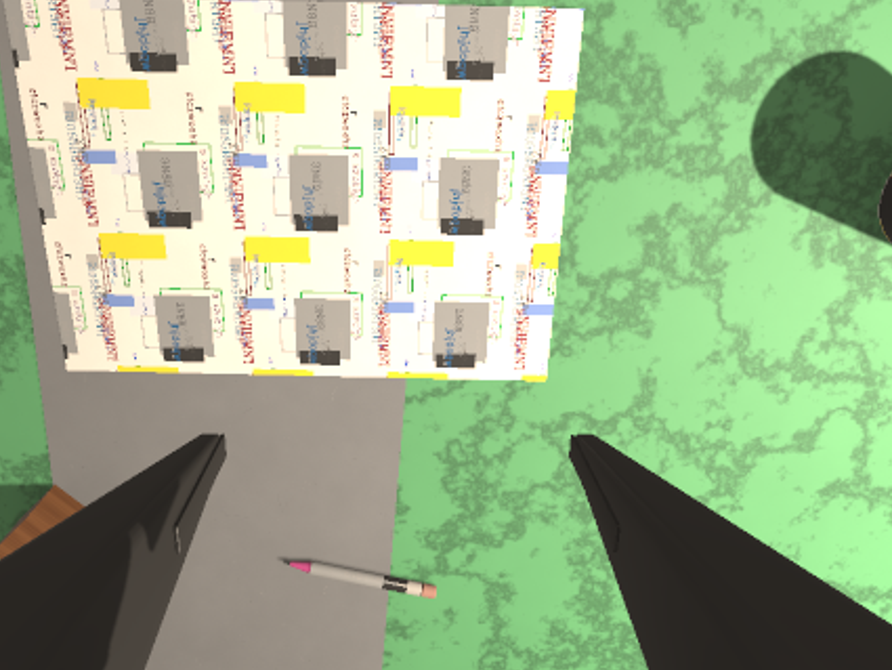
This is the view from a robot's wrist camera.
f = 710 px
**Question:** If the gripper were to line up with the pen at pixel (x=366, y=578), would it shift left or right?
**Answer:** Hmm, left.

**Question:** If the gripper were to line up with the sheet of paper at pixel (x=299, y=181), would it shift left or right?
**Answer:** Hmm, left.

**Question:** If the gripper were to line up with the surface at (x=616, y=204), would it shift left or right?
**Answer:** Hmm, right.

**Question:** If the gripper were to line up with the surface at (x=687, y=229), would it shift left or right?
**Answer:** Hmm, right.

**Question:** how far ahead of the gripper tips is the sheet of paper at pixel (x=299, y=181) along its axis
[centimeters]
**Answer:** Around 28.3 centimeters to go.

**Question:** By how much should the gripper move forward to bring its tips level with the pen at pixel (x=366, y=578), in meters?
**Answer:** Approx. 0.286 meters.

